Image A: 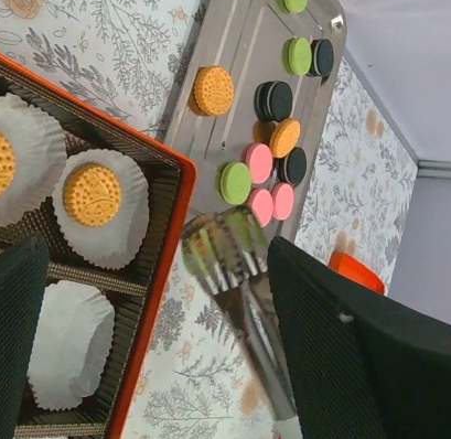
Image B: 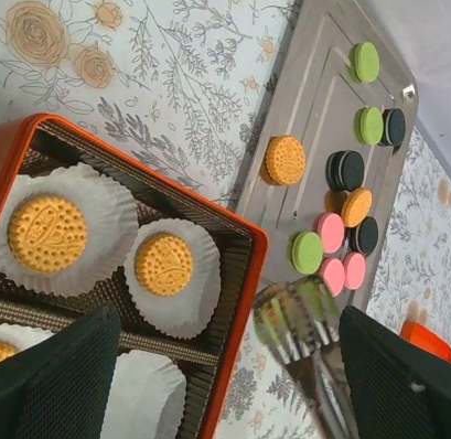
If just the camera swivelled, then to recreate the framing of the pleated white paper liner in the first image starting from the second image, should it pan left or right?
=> Right.
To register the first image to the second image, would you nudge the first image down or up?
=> Down.
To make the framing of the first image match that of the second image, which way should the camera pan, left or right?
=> Left.
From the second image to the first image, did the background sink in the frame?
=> No.
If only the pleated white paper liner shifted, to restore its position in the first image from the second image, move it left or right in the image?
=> Left.
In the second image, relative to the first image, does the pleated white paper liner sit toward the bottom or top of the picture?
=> Bottom.
